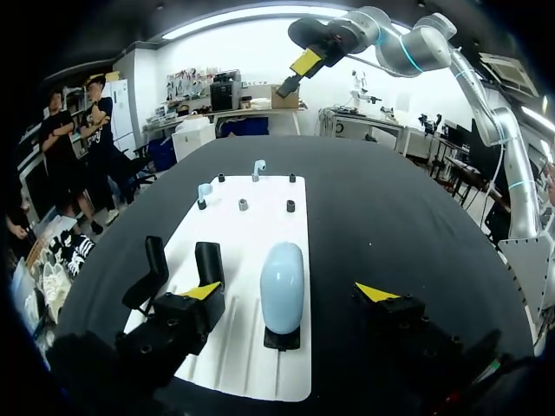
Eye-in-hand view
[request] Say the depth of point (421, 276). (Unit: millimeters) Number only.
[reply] 153
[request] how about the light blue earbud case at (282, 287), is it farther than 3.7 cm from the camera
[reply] yes
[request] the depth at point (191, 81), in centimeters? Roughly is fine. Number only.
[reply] 221
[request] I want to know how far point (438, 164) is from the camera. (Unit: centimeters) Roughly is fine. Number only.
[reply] 226
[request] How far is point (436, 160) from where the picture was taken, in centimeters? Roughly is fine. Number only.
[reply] 197
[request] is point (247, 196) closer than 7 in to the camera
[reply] no
